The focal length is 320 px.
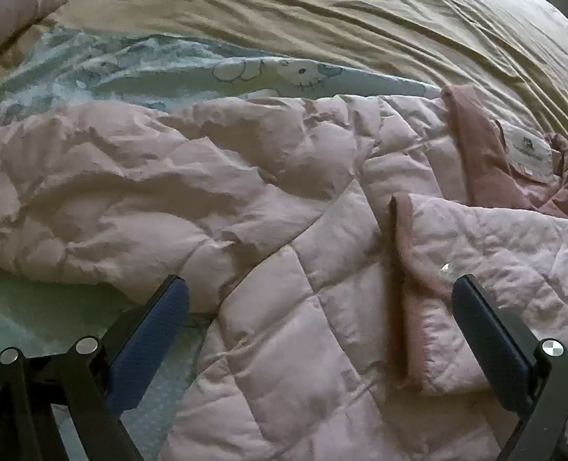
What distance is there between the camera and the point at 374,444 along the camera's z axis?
6.66 inches

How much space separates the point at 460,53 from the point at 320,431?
0.541 metres

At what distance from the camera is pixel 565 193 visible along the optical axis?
0.880ft

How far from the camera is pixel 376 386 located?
188 mm

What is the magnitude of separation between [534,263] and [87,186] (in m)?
0.337

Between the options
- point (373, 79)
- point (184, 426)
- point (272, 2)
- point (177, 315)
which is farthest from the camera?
point (272, 2)

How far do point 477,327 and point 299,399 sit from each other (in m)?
0.128

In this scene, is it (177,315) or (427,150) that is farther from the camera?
(427,150)

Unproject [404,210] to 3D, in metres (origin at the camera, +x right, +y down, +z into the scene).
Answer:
(0.081, -0.012, 0.206)

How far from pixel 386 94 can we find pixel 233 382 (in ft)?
1.044

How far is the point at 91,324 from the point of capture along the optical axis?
20.5 cm

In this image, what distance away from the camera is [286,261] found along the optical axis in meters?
0.220

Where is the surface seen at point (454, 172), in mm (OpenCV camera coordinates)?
(159, -52, 267)

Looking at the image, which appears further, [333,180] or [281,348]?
[333,180]

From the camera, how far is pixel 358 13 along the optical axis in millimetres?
416

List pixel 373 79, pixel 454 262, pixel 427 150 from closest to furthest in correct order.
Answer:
pixel 454 262 < pixel 427 150 < pixel 373 79

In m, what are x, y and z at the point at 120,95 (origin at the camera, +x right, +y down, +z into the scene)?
(-0.188, -0.143, 0.304)

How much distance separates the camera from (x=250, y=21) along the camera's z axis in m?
0.371

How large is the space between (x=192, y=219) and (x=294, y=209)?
0.074 m

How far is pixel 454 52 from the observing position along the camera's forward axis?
40.6cm

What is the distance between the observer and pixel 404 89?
0.325 meters

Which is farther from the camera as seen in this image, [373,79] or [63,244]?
[373,79]

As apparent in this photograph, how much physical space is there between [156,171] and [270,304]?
0.402 feet
